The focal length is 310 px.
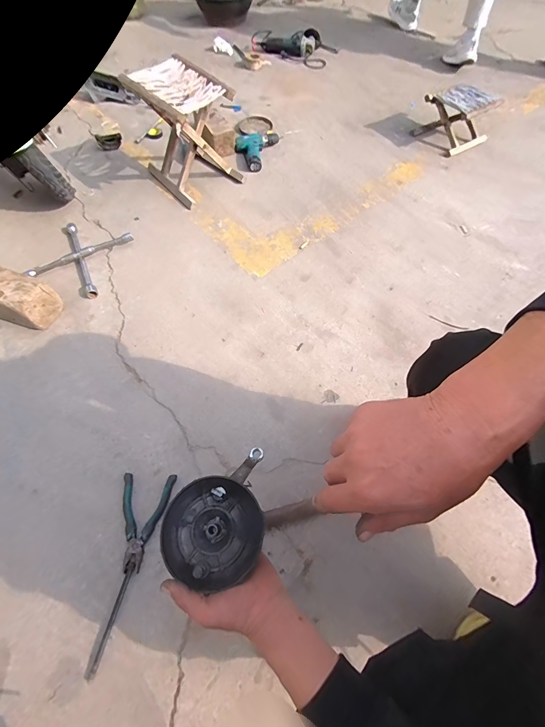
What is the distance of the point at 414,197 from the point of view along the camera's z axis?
1149mm

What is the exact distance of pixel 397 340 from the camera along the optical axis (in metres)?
0.889

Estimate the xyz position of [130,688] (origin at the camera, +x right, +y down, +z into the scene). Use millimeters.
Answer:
(-247, 565, 547)

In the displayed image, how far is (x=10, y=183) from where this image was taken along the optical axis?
119.1 cm

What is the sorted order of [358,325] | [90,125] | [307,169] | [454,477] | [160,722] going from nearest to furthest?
[454,477]
[160,722]
[358,325]
[307,169]
[90,125]

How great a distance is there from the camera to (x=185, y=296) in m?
0.941

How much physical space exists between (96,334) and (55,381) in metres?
0.162

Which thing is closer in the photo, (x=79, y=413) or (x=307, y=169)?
(x=79, y=413)

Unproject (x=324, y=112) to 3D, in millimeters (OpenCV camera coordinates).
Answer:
(228, -1113, 1393)

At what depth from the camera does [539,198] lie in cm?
116.6

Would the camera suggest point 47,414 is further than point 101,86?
No

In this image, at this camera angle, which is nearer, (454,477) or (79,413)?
(454,477)

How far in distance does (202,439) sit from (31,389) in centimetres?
47.9

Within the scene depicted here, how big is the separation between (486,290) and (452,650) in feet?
3.062

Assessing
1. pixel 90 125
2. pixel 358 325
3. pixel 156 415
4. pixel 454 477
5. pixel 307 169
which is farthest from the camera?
pixel 90 125

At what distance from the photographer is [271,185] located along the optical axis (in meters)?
1.168

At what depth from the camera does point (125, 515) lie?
26.65 inches

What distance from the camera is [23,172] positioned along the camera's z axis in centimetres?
106.3

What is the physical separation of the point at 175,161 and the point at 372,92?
0.997m

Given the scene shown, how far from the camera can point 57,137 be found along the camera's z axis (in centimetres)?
134.7

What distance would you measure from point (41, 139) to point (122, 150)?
12.76 inches

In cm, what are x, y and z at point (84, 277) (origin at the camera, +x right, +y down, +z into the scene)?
(-58.5, -26.7, 97.8)

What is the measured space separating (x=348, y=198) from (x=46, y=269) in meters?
1.048
